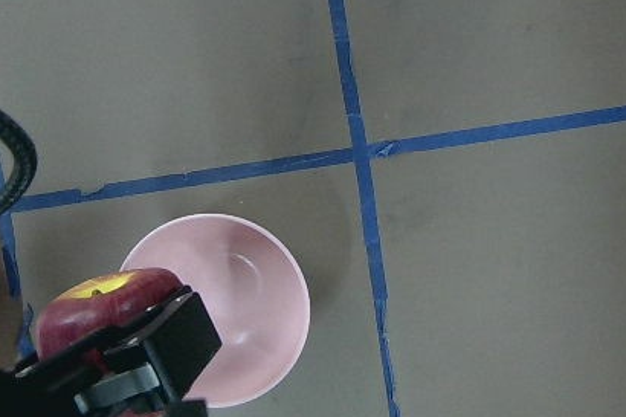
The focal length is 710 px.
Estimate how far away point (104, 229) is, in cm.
47.4
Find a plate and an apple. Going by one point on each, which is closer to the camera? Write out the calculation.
Plate: pixel (248, 280), depth ≈ 47.8 cm
Apple: pixel (106, 300), depth ≈ 32.4 cm
Depths: 32.4 < 47.8
Closer to the camera: apple
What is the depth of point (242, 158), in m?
0.472
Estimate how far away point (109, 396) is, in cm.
26.6
